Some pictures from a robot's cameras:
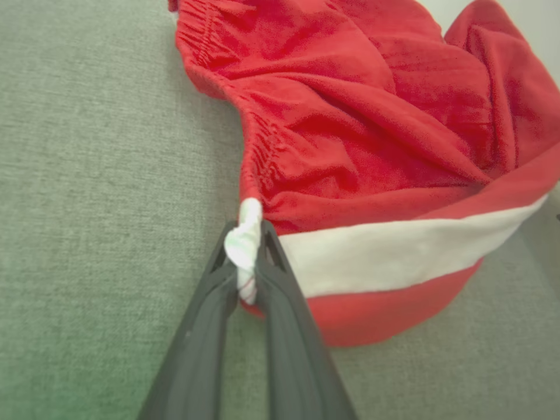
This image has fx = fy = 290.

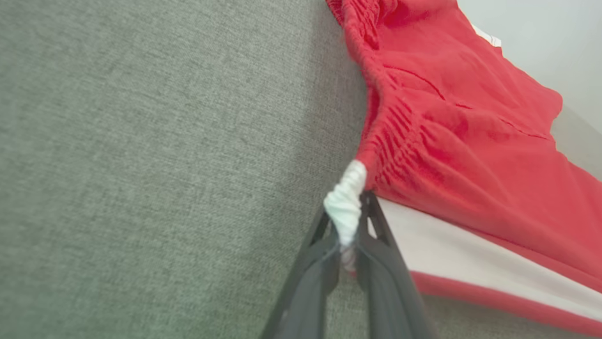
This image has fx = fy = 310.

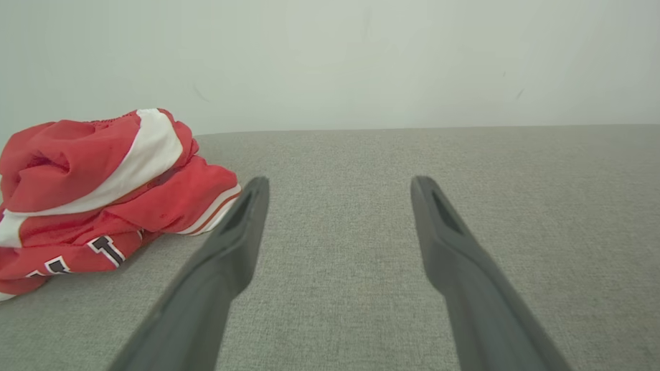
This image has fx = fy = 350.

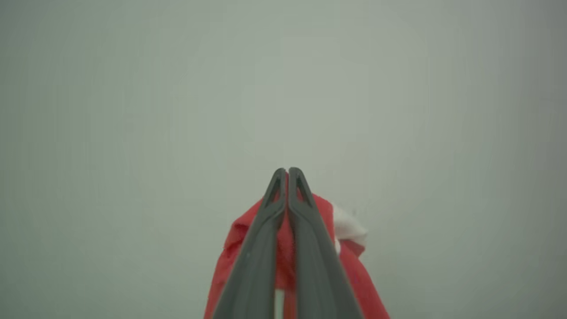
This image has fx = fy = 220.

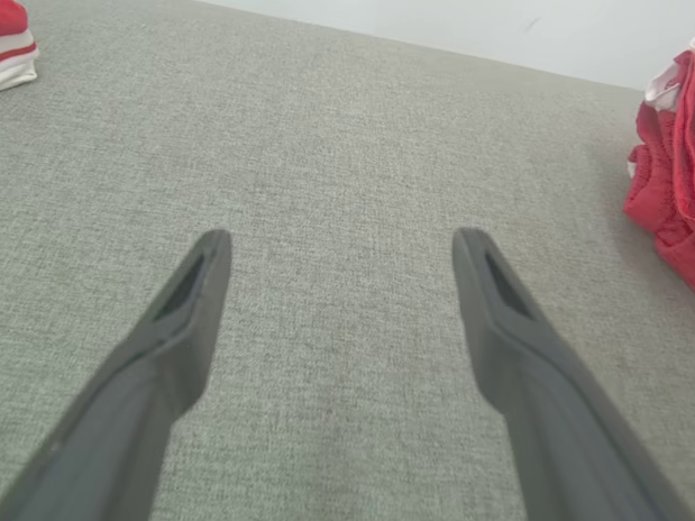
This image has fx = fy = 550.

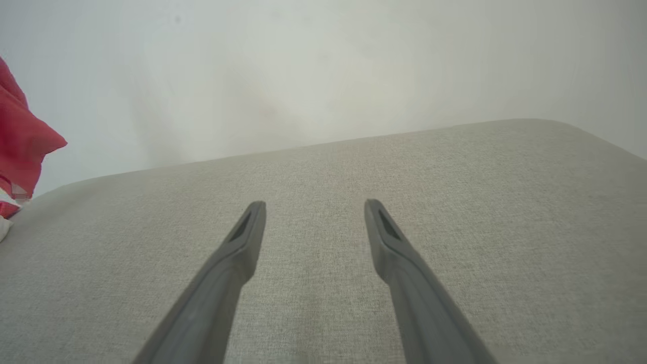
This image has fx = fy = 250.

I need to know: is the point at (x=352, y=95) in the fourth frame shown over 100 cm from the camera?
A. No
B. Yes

A

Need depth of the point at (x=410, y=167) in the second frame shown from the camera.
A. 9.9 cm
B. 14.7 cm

B

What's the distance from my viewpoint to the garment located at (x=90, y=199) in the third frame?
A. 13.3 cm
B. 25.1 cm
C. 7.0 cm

B

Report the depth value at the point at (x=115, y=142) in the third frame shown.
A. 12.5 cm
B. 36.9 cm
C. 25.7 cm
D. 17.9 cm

C

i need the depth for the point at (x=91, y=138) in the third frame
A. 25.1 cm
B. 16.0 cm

A

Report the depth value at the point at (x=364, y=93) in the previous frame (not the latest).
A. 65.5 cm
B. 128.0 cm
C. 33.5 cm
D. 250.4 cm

C

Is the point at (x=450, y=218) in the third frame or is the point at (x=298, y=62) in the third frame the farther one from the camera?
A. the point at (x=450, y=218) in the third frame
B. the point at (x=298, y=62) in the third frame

B

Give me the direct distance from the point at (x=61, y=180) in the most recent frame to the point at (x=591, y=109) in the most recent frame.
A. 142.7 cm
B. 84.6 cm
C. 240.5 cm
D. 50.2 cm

A

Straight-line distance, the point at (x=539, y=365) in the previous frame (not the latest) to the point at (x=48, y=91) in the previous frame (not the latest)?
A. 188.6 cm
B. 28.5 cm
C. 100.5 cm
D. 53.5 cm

B

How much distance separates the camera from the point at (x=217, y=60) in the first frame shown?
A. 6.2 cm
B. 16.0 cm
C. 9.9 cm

B

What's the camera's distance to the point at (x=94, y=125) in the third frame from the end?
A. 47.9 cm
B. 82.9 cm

A

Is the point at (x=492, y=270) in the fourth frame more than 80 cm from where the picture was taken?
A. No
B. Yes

A

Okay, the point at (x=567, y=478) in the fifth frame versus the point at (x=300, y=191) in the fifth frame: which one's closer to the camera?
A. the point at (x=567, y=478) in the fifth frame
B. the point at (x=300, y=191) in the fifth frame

A

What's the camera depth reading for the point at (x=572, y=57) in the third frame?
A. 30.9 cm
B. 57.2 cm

B

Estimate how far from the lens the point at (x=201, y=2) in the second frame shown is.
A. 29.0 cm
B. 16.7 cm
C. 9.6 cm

B

